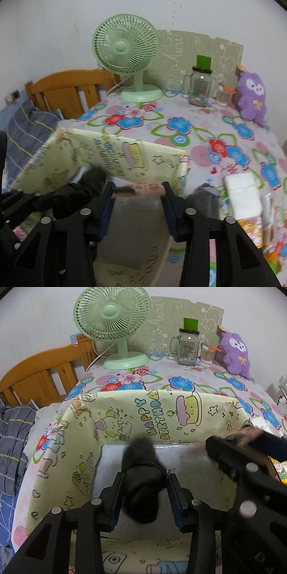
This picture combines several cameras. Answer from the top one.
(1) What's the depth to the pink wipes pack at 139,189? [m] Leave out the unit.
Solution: 0.106
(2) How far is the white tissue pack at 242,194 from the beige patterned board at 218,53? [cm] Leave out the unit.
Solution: 52.9
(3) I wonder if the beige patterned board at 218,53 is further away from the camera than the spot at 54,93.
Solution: no
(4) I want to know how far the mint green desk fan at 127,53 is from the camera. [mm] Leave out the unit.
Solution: 330
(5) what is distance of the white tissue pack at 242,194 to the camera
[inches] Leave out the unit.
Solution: 6.7
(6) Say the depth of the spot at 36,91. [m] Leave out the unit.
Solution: 0.808
